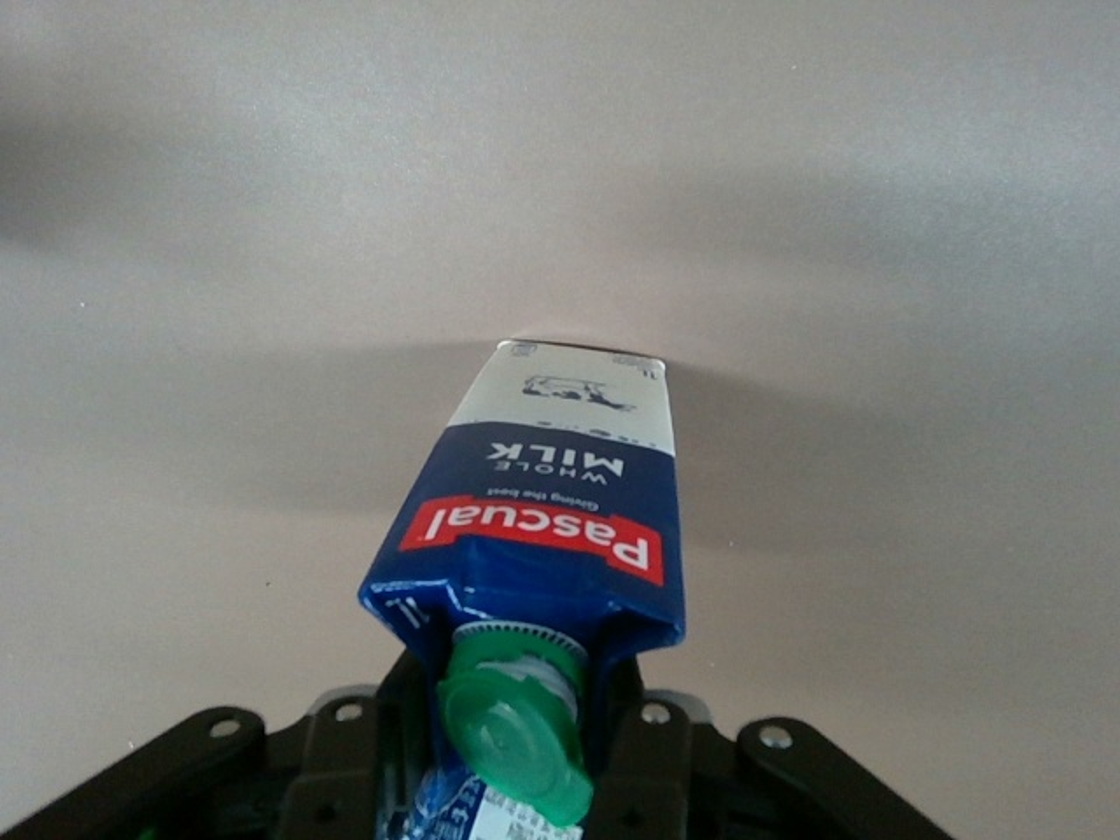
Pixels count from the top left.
- gripper opening for the green cap @ (517, 727) (mm): 27
